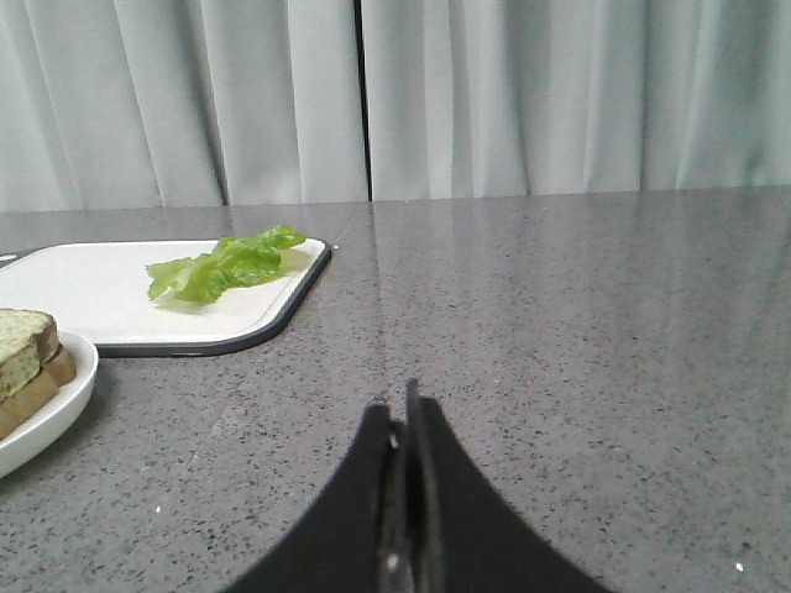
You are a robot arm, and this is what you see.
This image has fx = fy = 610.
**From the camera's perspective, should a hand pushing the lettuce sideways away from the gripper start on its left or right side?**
right

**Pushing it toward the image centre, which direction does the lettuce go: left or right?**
right

